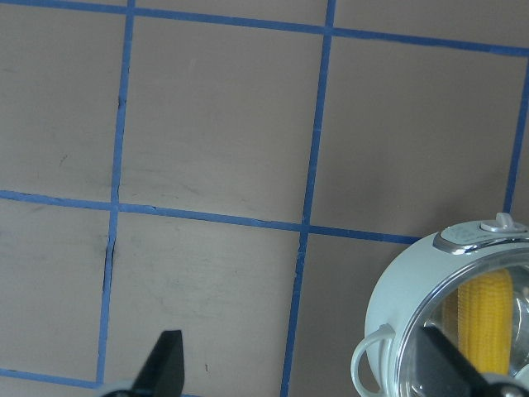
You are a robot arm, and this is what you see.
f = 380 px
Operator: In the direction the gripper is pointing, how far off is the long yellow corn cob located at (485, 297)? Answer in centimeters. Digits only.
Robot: 21.4
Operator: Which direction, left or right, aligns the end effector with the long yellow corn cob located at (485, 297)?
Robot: right
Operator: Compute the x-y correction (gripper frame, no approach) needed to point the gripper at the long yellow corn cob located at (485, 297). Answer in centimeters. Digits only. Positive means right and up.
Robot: 20.5, -6.3
